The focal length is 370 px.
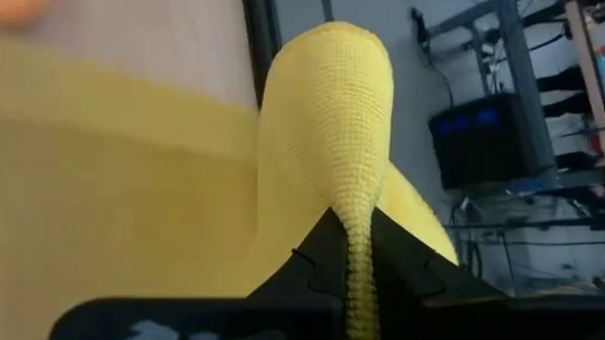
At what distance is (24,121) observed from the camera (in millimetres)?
187

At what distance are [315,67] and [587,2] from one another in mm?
2657

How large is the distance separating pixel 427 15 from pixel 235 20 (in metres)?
2.633

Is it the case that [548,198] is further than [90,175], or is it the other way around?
[548,198]

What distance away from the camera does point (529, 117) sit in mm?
1965

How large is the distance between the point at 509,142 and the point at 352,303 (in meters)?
2.189

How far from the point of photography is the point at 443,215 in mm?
2186

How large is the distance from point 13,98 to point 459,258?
2361 mm

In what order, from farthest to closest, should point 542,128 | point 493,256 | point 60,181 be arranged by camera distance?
point 493,256
point 542,128
point 60,181

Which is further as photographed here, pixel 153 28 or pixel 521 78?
pixel 521 78

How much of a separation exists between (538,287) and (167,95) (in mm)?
3044

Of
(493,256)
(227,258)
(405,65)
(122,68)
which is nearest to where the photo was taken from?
(122,68)

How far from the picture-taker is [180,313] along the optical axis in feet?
0.118

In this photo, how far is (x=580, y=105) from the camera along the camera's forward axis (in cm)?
211.5

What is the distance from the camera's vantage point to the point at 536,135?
1930mm

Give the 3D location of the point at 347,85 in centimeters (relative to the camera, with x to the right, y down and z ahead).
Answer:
(1.4, -2.6, 11.3)

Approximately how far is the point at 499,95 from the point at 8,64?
2291 millimetres

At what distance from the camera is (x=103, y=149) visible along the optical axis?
0.210m

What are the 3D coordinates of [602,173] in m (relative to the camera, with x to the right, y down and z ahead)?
(1.654, 0.023, 1.955)

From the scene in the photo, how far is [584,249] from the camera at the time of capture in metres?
2.462

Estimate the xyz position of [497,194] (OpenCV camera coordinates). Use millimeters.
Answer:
(1183, 147, 2183)

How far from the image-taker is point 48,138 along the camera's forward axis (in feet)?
0.632

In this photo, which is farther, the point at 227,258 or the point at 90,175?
the point at 227,258
